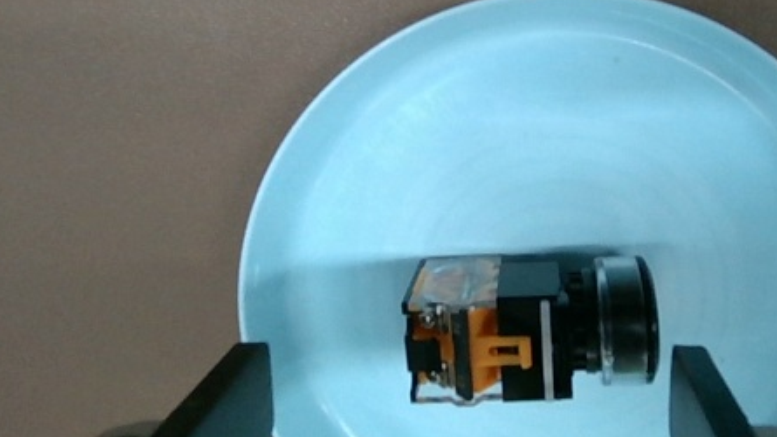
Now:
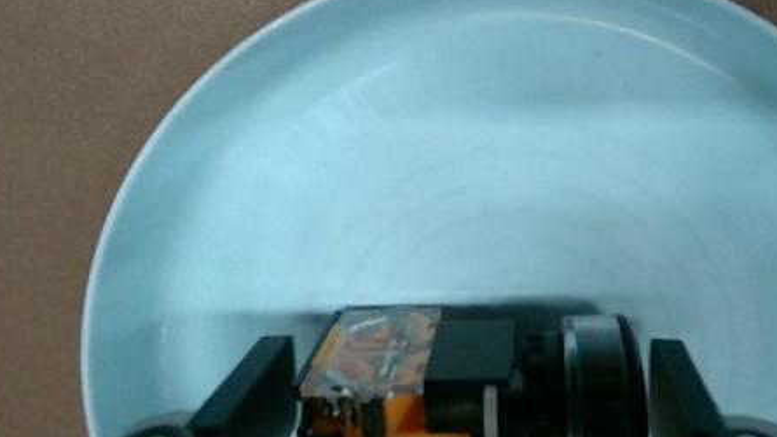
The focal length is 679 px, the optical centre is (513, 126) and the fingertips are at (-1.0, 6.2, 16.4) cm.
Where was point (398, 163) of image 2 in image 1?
[467, 146]
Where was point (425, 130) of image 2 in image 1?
[486, 121]
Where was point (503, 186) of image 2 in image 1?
[546, 162]
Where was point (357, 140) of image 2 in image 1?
[436, 130]
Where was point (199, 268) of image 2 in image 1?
[319, 229]
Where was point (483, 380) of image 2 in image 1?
[539, 296]
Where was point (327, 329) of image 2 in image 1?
[417, 270]
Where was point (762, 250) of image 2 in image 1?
[744, 208]
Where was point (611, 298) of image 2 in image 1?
[630, 246]
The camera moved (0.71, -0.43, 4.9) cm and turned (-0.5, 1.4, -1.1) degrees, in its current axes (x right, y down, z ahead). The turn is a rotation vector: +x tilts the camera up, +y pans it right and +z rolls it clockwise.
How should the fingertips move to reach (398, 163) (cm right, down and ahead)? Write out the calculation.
Match in image 1: (467, 146)
Lens distortion: small
With the camera's turn undone = (467, 146) rotated by (0.5, -1.4, 1.1) degrees = (450, 139)
Disparity in x = 450 − 398 = 52 px
Pixels from centre = 450 − 513 = -63 px
Depth = (focal length × move right − pixels from centre × move ahead) / disparity = (679 × 0.71 − (-63) × 4.9) / 52 = (482.09 − (-308.7)) / 52 = 790.79 / 52 = 15.2 cm
Right of the camera = (x − centre x) × depth / focal length = (398 − 513) × 15.2 / 679 = -2.6 cm
Down from the camera = (y − centre y) × depth / focal length = (163 − 126) × 15.2 / 679 = 0.8 cm
From the fingertips = (right, down, depth) − fingertips = (-2.6, 0.8, 15.2) − (-1.0, 6.2, 16.4) = (-1.6, -5.4, -1.2) cm
Between the fingers? no
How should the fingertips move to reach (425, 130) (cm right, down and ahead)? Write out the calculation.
Match in image 1: (486, 121)
Lens distortion: small
With the camera's turn undone = (486, 121) rotated by (0.5, -1.4, 1.1) degrees = (470, 114)
Disparity in x = 470 − 425 = 45 px
Pixels from centre = 470 − 513 = -43 px
Depth = (focal length × move right − pixels from centre × move ahead) / disparity = (679 × 0.71 − (-43) × 4.9) / 45 = (482.09 − (-210.7)) / 45 = 692.79 / 45 = 15.4 cm
Right of the camera = (x − centre x) × depth / focal length = (425 − 513) × 15.4 / 679 = -2.0 cm
Down from the camera = (y − centre y) × depth / focal length = (130 − 126) × 15.4 / 679 = 0.1 cm
From the fingertips = (right, down, depth) − fingertips = (-2.0, 0.1, 15.4) − (-1.0, 6.2, 16.4) = (-1.0, -6.1, -1.0) cm
Between the fingers? no
